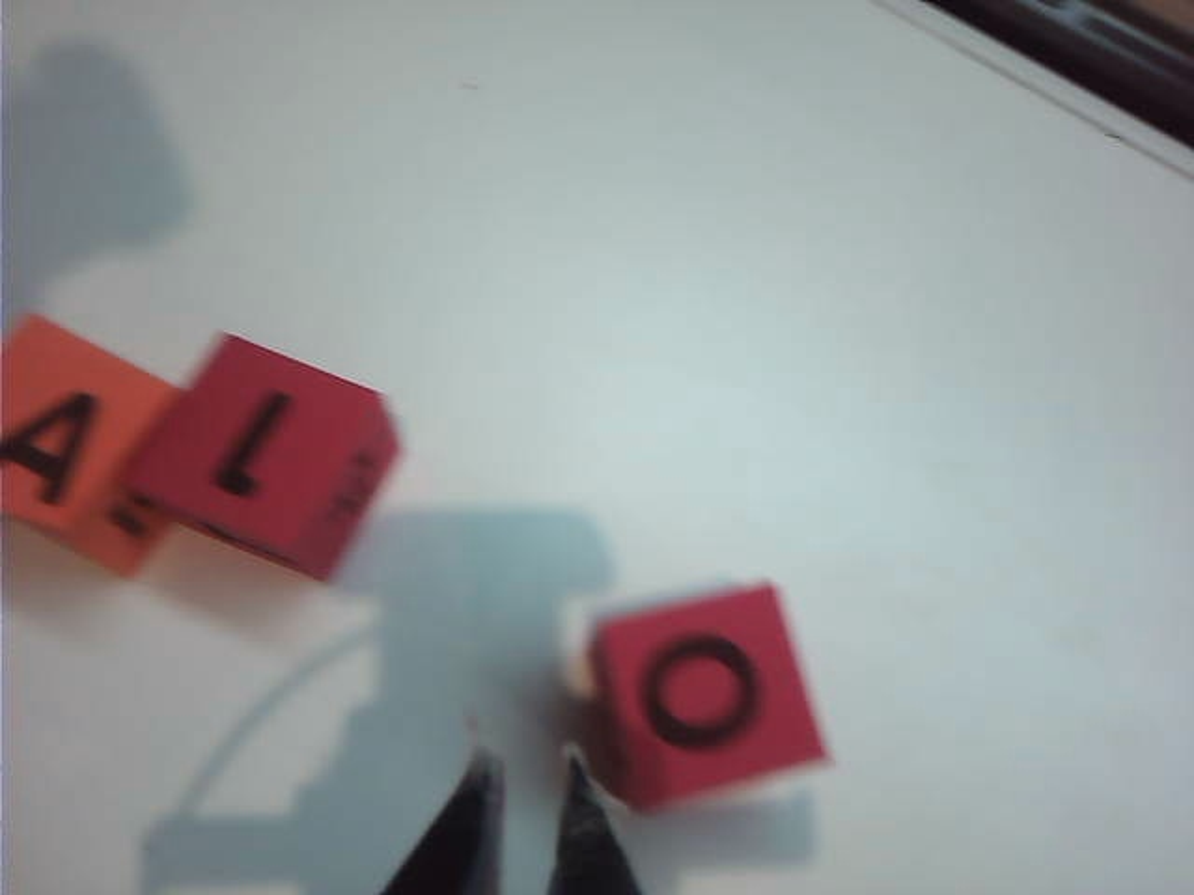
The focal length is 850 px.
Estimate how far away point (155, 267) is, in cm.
30.1
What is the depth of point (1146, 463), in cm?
31.3
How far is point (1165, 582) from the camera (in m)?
0.298
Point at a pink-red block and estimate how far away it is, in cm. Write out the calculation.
Position in the image: (706, 709)
Endpoints: (607, 721), (797, 664)
Span in pixels = √((797 - 607)² + (721 - 664)²) = 198 px
True span ≈ 5.2 cm
Depth = focal length × true span / span in pixels = 850 × 5.2 / 198 = 22.3 cm
